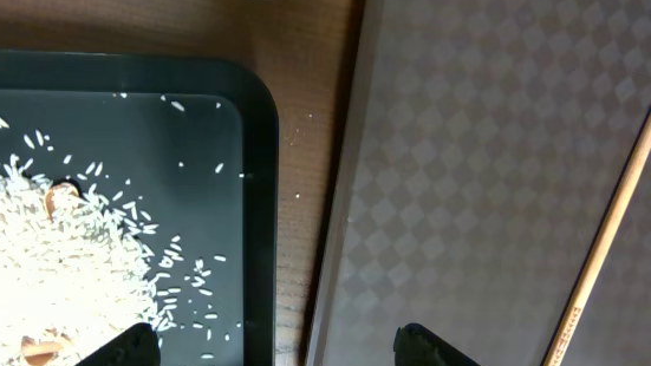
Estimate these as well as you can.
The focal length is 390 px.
The fingertips would draw even with the black tray located at [53, 91] after a forward move of 10.4 cm.
Taken left-right from the claw, the black tray located at [53, 91] is located 9.8 cm to the left.
